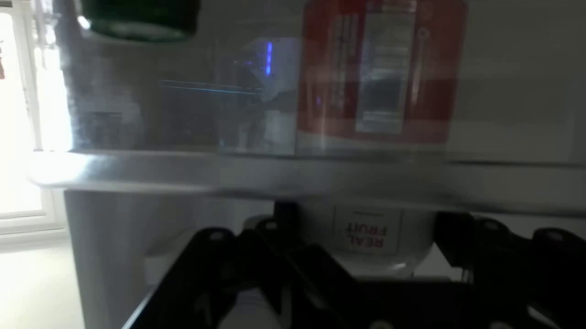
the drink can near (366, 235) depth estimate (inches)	4.9
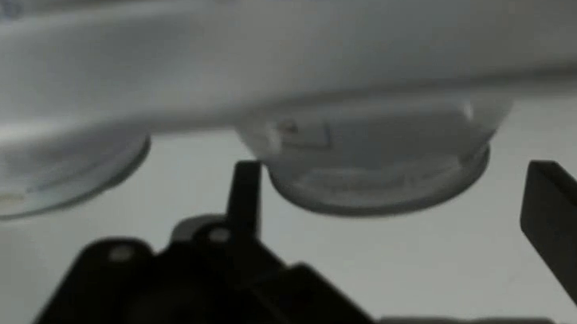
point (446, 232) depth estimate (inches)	8.2
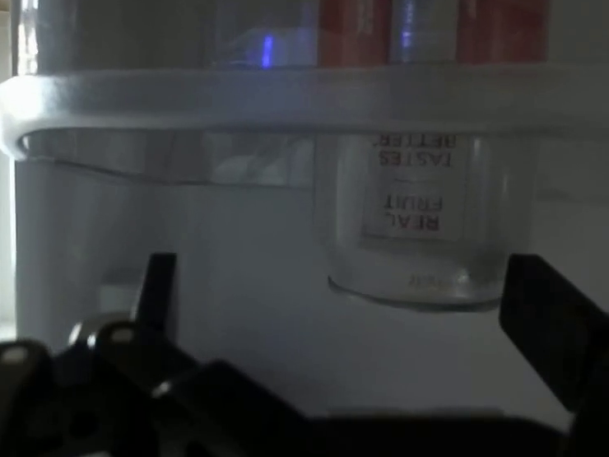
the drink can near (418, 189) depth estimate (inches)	6.5
